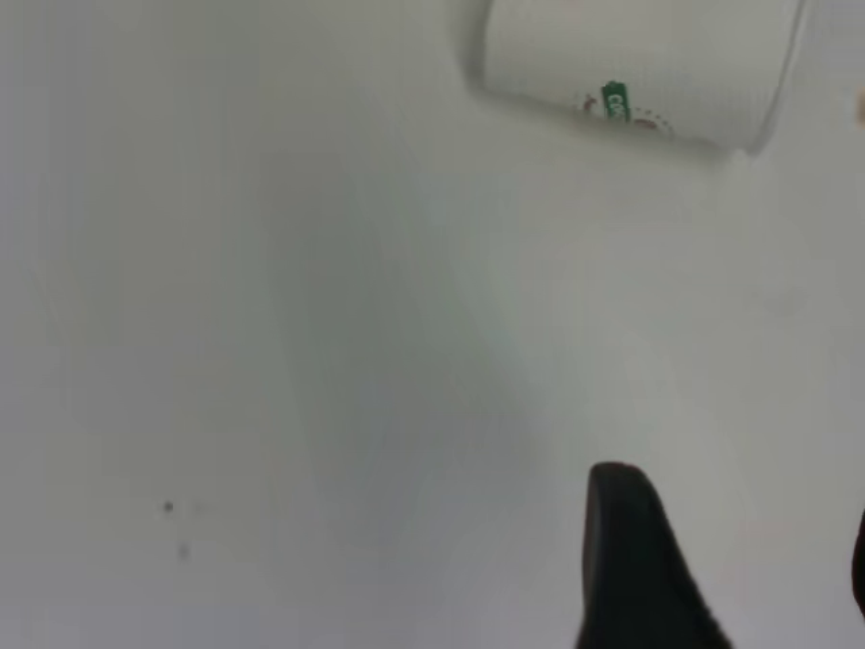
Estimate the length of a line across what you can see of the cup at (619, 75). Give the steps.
Physical size ~ 13.0 cm
Edges: (484, 75), (785, 75)
Size in the image = 785 - 484 = 301 px
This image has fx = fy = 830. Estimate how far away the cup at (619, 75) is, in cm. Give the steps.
Depth = focal length * physical size / size in the image = 830 * 13.0 / 301 = 35.8 cm
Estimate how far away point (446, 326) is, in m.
0.403
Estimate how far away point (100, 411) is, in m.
0.407
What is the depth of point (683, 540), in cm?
39.5
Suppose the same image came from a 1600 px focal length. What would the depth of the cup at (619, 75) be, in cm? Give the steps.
Depth = focal length * physical size / size in the image = 1600 * 13.0 / 301 = 69.1 cm
